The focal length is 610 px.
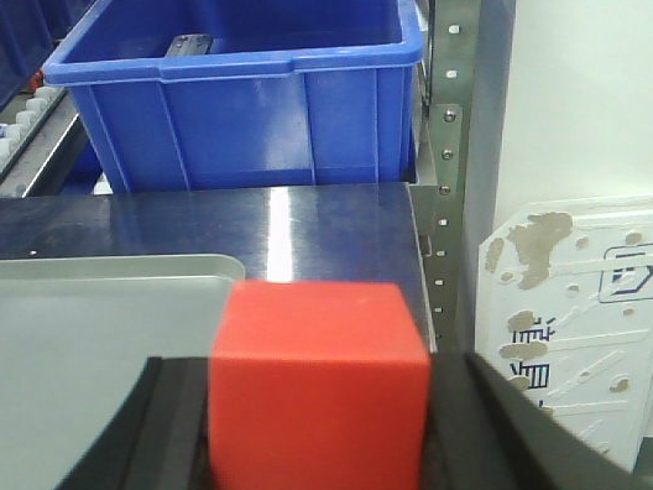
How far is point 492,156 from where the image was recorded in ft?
2.707

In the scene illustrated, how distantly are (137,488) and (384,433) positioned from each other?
34 millimetres

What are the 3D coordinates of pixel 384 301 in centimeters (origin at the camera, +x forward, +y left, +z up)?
(11.0, -1.0, -1.0)

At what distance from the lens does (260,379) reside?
0.278 feet

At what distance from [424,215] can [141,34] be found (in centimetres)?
42.7

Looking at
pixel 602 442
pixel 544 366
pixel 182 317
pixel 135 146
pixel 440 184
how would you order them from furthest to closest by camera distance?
pixel 602 442
pixel 544 366
pixel 440 184
pixel 135 146
pixel 182 317

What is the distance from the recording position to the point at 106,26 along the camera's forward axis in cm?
66.1

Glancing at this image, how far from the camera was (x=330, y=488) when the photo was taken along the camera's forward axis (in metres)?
0.090

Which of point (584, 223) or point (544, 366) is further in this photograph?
point (544, 366)

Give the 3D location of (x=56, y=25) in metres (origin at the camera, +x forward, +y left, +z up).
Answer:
(0.986, 0.440, 0.358)

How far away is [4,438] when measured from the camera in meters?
0.369

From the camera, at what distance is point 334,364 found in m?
0.085

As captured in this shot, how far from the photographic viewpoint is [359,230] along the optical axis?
540 mm

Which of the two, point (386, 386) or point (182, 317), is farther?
point (182, 317)

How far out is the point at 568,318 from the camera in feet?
2.944

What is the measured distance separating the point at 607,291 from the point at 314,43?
0.565 metres

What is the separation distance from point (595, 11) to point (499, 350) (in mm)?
474

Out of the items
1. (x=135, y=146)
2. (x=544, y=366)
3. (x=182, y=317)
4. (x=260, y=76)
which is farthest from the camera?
(x=544, y=366)

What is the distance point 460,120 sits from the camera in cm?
69.6

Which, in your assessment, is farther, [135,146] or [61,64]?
[135,146]

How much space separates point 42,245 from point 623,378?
32.72 inches

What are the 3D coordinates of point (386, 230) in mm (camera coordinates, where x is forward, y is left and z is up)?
(537, -53, 13)
